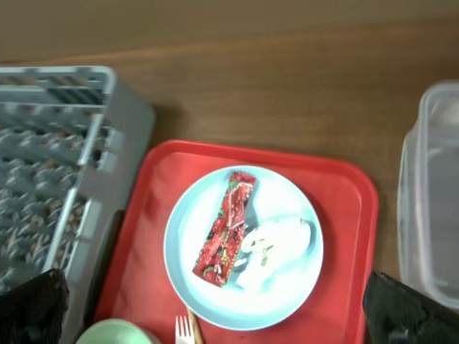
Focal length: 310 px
(1) I'd like the distance from the camera to the plate located at (198,277).
Solution: 363 millimetres
(2) Give me the side offset to the plate located at (198,277), measured from the fingertips.
Solution: left: 21 millimetres
